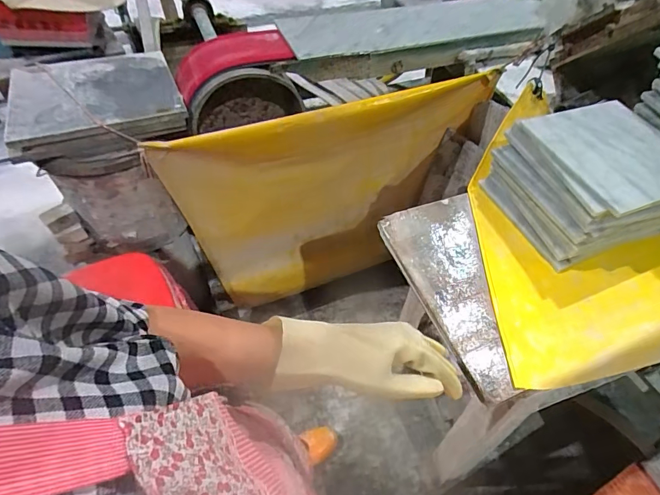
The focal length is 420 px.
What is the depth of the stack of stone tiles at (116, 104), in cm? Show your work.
Edges: (4, 122), (182, 99)
True span ≈ 40.2 cm
Span in the image = √((182 − 4)² + (122 − 99)²) = 179 px
Distance from the camera = focal length × true span ÷ span in the image = 420 × 40.2 ÷ 179 = 94.3 cm
